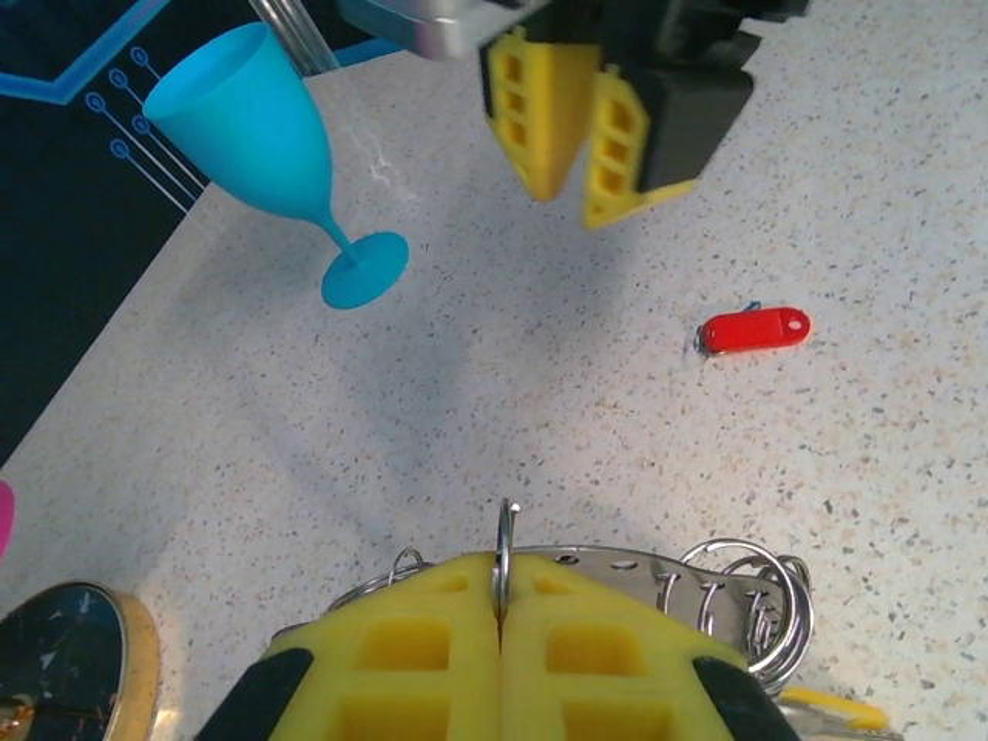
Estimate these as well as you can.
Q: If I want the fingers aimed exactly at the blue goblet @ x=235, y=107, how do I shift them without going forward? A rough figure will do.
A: left 14 cm, up 5 cm
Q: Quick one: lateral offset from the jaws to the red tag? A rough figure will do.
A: right 12 cm
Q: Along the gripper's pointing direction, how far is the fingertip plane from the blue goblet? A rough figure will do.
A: roughly 27 cm
